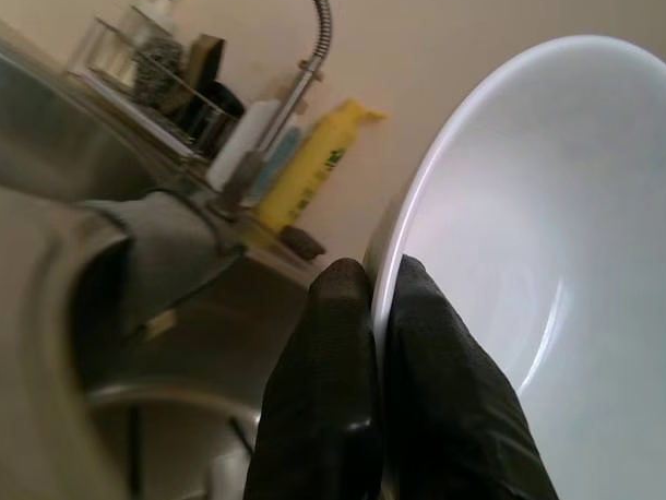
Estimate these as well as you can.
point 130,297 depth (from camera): 0.30 m
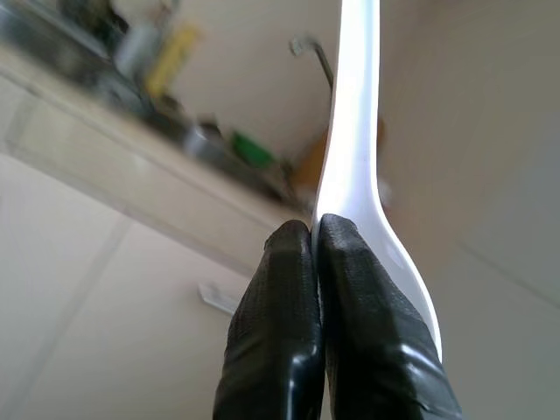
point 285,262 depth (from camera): 0.07 m
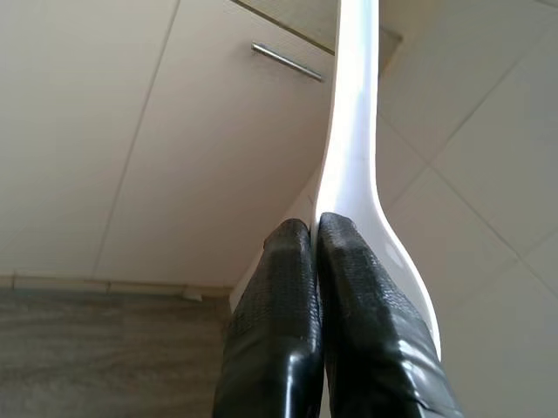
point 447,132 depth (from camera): 0.55 m
